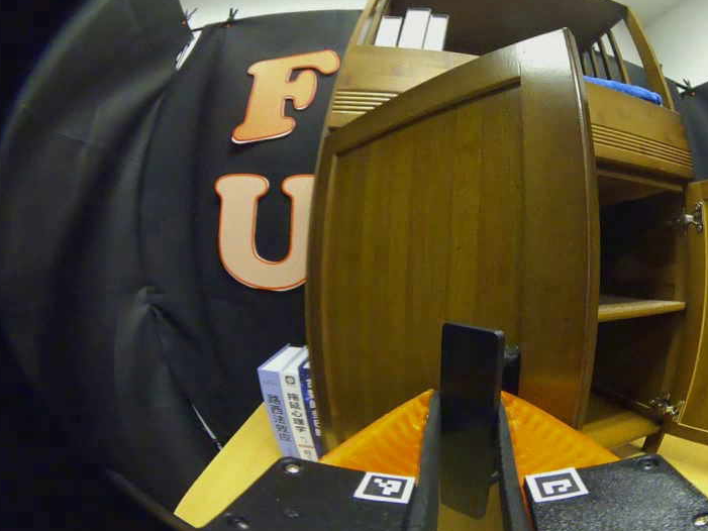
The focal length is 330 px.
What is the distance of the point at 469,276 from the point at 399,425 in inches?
4.00

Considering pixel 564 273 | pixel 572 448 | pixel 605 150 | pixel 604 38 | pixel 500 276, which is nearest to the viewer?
pixel 572 448

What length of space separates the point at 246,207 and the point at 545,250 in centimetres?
75.1

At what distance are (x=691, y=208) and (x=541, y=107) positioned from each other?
42.7 centimetres

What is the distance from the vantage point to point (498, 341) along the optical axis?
0.11m

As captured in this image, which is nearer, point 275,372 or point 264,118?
point 275,372

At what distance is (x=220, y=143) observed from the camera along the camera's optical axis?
76.4 centimetres

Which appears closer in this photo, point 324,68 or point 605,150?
point 605,150

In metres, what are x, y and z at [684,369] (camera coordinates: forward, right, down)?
(0.281, 0.483, 0.218)

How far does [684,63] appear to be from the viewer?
0.70 metres

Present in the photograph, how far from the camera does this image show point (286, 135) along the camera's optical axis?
738 millimetres

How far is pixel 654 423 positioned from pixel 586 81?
66.8 cm

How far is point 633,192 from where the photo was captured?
351mm

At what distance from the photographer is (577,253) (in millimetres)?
113

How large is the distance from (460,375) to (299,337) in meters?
0.75

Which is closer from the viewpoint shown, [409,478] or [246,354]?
[409,478]

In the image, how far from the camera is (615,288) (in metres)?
0.50

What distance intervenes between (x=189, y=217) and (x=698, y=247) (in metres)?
1.08

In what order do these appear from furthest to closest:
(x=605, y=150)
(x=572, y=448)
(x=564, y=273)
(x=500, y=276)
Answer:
(x=605, y=150) → (x=500, y=276) → (x=564, y=273) → (x=572, y=448)

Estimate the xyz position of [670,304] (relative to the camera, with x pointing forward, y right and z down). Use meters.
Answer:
(0.302, 0.449, 0.085)

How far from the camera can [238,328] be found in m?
0.83

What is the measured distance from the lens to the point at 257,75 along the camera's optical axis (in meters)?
0.75

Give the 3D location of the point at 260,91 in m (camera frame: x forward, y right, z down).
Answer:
(0.746, -0.302, -0.509)
